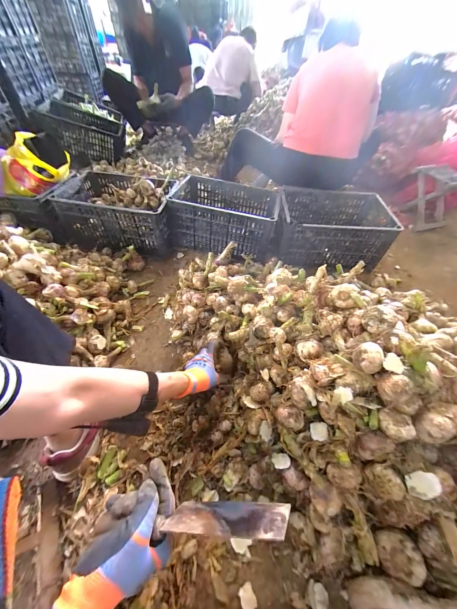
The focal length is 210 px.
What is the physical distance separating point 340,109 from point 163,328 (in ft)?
4.02

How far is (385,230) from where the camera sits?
839 mm

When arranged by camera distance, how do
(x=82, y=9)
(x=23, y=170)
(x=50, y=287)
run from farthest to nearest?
(x=82, y=9) > (x=23, y=170) > (x=50, y=287)

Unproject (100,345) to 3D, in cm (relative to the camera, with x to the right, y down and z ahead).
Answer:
(-40.4, 13.1, 67.7)

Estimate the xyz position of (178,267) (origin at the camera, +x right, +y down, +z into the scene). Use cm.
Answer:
(-22.3, -16.6, 95.3)

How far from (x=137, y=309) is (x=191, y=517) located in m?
0.66

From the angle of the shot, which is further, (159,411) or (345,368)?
(159,411)

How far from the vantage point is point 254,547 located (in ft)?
1.41

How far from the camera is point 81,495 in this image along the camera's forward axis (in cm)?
46.2

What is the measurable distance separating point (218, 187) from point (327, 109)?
1.882 ft

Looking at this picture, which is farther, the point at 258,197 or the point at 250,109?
the point at 250,109

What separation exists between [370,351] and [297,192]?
98.0 cm

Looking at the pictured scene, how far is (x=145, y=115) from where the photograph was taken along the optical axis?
1.70m

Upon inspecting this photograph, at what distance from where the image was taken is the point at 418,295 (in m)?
0.55

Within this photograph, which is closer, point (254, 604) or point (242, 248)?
point (254, 604)

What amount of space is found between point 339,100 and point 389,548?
1.42m

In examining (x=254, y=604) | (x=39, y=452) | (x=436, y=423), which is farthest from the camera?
(x=39, y=452)

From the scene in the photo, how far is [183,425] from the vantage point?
1.834 ft

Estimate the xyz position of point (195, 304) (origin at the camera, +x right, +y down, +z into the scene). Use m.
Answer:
(-0.107, 0.001, 0.696)

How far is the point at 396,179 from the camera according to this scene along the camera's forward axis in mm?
1443

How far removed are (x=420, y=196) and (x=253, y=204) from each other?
1.06 metres

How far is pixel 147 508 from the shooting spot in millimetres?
243

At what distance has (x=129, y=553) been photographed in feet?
0.71
